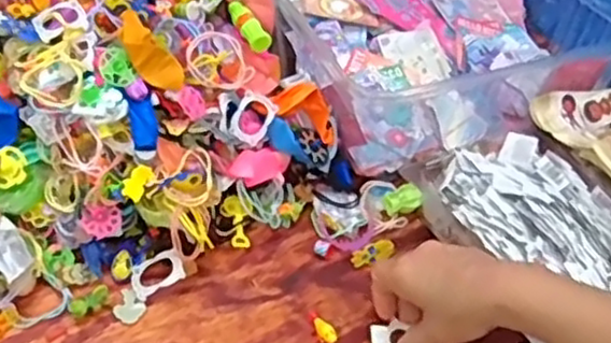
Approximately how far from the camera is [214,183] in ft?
2.015

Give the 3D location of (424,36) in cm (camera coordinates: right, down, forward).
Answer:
(12.8, -14.7, 78.4)

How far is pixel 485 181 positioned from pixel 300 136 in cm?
16.5

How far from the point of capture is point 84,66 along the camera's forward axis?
57.4 cm

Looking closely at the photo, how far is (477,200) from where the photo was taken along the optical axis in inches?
23.62

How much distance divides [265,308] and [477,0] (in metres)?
0.460

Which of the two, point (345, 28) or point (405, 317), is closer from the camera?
point (405, 317)

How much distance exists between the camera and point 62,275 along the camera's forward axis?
0.586 m

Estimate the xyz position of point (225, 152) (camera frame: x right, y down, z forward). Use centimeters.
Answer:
(-7.0, -1.7, 63.0)

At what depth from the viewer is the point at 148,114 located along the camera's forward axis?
23.17 inches

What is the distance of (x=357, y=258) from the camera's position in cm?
62.7

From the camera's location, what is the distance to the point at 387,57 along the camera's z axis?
0.758 meters

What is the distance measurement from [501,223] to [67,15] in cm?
39.1

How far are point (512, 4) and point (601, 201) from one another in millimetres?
289

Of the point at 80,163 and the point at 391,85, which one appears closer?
the point at 80,163

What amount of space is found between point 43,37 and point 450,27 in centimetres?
43.2

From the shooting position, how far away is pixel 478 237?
58.0cm

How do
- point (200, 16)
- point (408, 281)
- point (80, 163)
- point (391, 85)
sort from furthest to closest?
point (391, 85), point (200, 16), point (80, 163), point (408, 281)

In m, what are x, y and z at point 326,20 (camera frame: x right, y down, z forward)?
(0.022, -0.164, 0.783)

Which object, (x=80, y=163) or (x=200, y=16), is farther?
(x=200, y=16)

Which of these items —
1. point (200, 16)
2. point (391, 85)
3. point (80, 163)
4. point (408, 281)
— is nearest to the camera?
point (408, 281)

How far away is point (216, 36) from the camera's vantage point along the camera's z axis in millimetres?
635

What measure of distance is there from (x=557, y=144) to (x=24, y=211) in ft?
1.533
